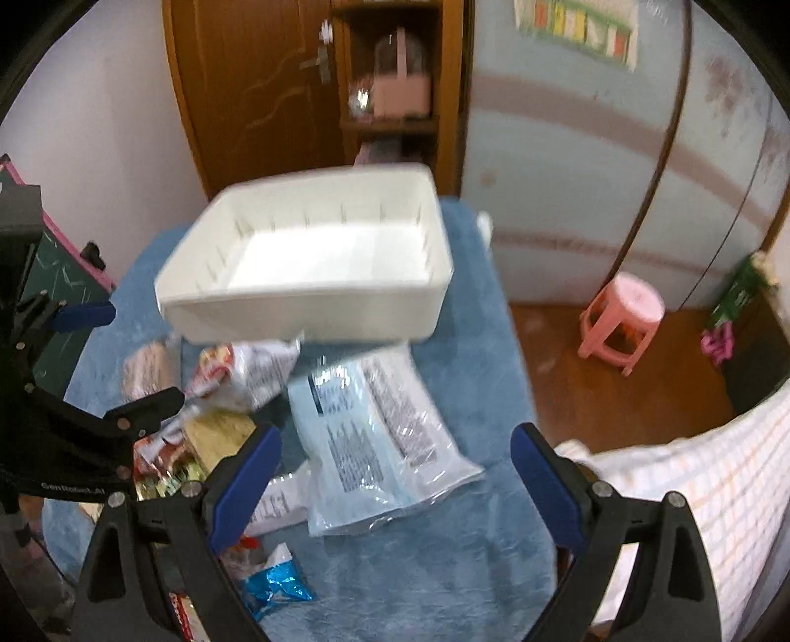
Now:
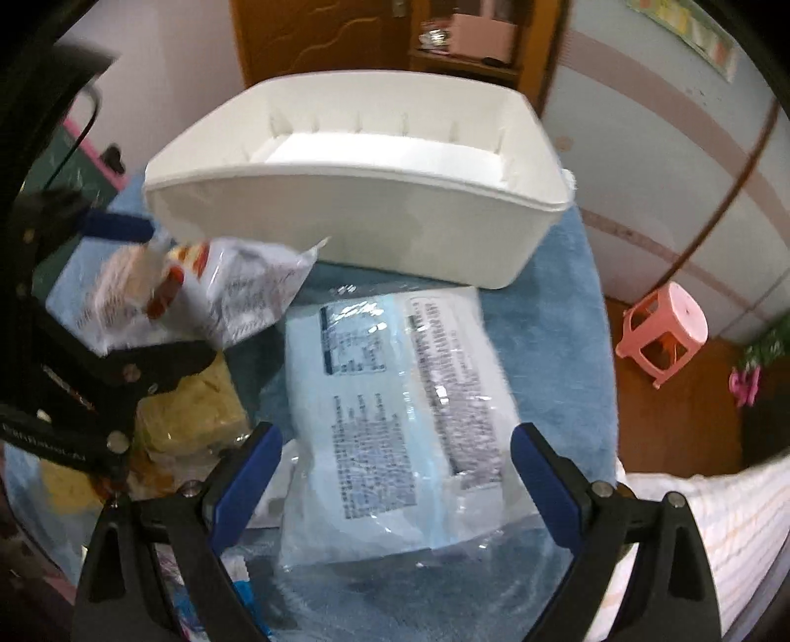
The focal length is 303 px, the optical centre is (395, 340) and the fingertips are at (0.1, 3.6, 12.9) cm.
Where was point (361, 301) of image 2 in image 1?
[332, 367]
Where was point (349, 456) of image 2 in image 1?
[340, 457]
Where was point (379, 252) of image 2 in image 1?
[339, 331]
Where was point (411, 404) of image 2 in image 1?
[372, 423]
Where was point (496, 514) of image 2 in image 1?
[437, 479]
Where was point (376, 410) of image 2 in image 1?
[352, 429]
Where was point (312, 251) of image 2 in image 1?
[296, 343]
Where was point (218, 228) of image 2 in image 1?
[227, 329]
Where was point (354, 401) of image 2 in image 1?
[338, 427]
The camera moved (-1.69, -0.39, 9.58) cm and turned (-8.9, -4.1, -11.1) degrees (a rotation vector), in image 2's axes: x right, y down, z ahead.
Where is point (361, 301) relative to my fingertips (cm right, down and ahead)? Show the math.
Same point in image 1: (332, 367)
Lens distortion: small
Corrected for the turn = (332, 367) rotated by (8.9, 4.1, 11.1) degrees = (355, 310)
Disparity in y = 310 − 301 = 9 px, too small to triangulate
Depth ≈ 16.3 cm
Right of the camera = (x − centre x) × depth ÷ focal length = (361 − 395) × 16.3 ÷ 303 = -1.8 cm
Down from the camera = (y − centre y) × depth ÷ focal length = (301 − 340) × 16.3 ÷ 303 = -2.1 cm
Offset = (right, down, depth) − fingertips = (-1.8, -2.1, 16.3) − (0.1, 3.6, 12.9) = (-1.9, -5.7, 3.4) cm
Between the fingers? no
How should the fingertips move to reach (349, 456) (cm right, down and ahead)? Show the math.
Same point in image 1: (340, 457)
Lens distortion: small
Corrected for the turn = (340, 457) rotated by (8.9, 4.1, 11.1) degrees = (348, 395)
Disparity in y = 395 − 456 = -61 px
Pixels from centre = 395 − 340 = 55 px
Depth = (focal length × move down − pixels from centre × move ahead) ÷ disparity = (303 × (-0.39) − 55 × 9.58) ÷ (-61) = (-118.17 − 526.9) ÷ (-61) = -645.07 ÷ (-61) = 10.6 cm
Right of the camera ≈ -1.7 cm
Down from the camera ≈ 4.3 cm
Offset = (right, down, depth) − fingertips = (-1.7, 4.3, 10.6) − (0.1, 3.6, 12.9) = (-1.8, 0.7, -2.3) cm
Between the fingers? yes
